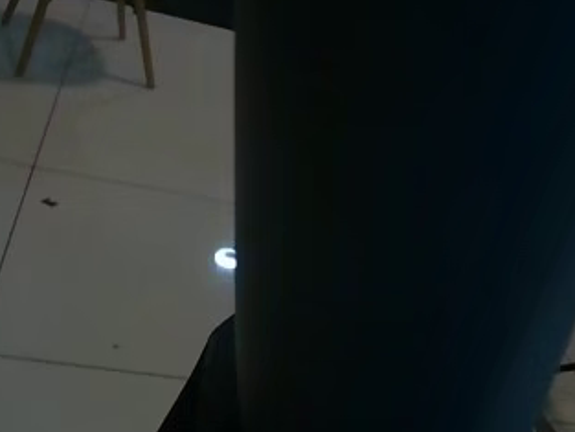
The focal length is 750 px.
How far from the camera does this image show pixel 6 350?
1068 mm

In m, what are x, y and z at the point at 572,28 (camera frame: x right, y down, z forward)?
(0.017, -0.011, 0.045)

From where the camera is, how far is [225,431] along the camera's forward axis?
0.069 m

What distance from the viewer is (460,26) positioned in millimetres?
46

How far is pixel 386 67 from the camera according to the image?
48 millimetres

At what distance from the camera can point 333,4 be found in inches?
1.87

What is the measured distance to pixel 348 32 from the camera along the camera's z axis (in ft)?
0.157

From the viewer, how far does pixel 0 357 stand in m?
1.052

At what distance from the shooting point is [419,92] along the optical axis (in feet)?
0.156

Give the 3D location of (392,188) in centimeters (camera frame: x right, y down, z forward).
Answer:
(0.7, -0.2, 5.1)

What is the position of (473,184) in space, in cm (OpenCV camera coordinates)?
(1.2, -0.2, 4.9)

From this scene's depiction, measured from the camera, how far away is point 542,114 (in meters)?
0.048
